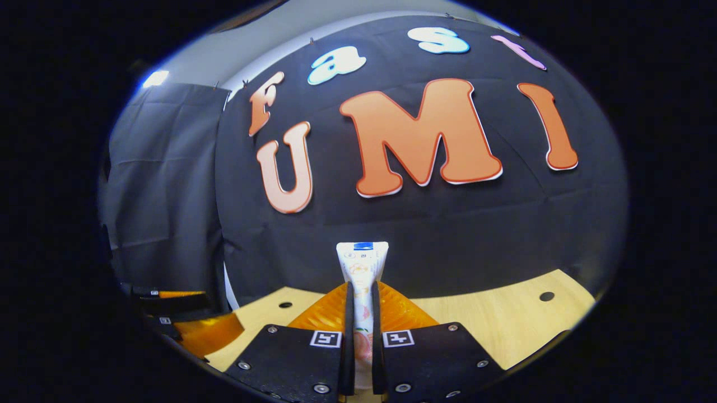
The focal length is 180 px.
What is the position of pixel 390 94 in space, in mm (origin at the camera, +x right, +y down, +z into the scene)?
(78, -331, 376)

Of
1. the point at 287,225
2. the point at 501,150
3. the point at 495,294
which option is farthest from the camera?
the point at 287,225

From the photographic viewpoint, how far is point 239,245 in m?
0.615

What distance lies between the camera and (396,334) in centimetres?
6.3

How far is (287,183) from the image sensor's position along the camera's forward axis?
55.6 cm

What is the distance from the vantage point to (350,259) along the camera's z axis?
0.507ft

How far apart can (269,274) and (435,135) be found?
78.4 centimetres

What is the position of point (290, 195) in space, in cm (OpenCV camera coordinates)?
(-22.5, -4.5, 55.2)

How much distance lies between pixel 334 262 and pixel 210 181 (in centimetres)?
67.9

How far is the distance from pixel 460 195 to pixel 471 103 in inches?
10.38

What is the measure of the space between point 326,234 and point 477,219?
0.410 metres

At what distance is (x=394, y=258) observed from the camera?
44.5cm

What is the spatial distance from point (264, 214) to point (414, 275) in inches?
21.94

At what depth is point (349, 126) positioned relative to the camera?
1.437 feet

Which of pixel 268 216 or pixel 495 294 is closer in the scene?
pixel 495 294

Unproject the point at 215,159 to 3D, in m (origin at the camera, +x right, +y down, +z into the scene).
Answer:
(-0.670, -0.251, 0.604)

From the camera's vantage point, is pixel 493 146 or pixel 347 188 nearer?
pixel 493 146

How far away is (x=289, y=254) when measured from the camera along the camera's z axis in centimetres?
59.6

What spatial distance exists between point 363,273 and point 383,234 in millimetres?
311

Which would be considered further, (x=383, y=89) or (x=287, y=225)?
(x=287, y=225)

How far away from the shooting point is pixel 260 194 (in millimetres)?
608

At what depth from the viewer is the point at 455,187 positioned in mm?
362

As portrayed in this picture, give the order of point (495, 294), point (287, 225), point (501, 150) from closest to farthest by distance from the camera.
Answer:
1. point (501, 150)
2. point (495, 294)
3. point (287, 225)
